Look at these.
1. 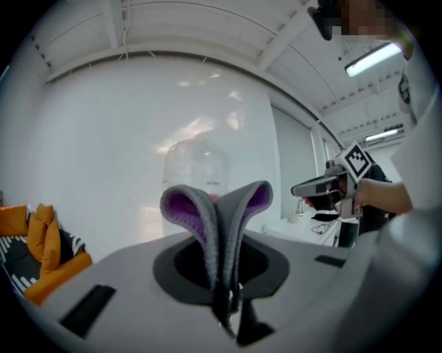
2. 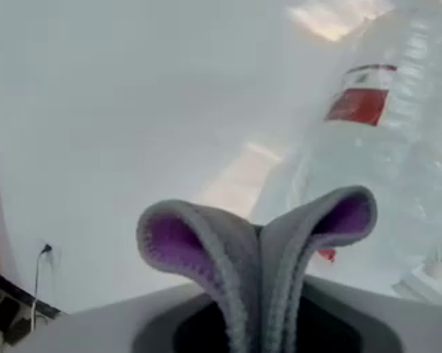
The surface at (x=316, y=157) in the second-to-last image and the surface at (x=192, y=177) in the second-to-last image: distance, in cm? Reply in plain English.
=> The distance is about 269.3cm.
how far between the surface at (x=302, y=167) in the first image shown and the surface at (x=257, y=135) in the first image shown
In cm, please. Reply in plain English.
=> They're about 120.2cm apart.
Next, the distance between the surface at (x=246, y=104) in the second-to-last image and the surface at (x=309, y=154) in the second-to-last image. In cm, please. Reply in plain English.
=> It's about 170.3cm.
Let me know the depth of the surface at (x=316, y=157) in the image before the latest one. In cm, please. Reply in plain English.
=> Roughly 181.6cm from the viewpoint.
